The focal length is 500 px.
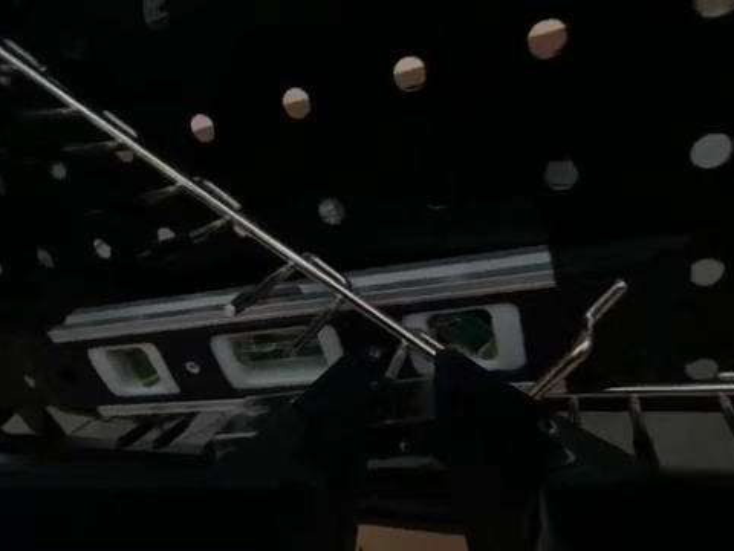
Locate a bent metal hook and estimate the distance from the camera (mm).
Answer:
(595, 312), 132 mm

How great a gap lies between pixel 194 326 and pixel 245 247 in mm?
30

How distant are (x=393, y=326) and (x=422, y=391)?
2.0 cm

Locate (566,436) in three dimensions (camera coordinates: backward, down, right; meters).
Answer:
(-0.066, 0.021, 0.026)

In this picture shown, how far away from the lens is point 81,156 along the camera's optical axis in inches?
6.58

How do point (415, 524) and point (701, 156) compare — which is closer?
point (701, 156)

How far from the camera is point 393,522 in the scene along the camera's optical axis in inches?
7.20

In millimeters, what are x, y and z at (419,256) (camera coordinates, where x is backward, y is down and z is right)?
(-149, -6, 16)

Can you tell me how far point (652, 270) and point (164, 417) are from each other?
167mm

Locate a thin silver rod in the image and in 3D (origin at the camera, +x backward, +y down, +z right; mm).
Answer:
(185, 179), at (-159, -31, -58)

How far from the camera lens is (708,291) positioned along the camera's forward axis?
0.422 feet

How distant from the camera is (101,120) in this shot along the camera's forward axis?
154mm

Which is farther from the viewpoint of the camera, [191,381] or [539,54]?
[191,381]

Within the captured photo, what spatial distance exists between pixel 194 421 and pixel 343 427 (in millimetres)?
125

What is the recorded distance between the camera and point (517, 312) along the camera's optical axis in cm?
13.4

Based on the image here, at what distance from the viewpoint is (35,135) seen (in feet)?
0.550

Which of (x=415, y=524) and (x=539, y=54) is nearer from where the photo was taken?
(x=539, y=54)

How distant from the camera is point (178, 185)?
16.1 cm

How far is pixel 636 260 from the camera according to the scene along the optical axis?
130 millimetres
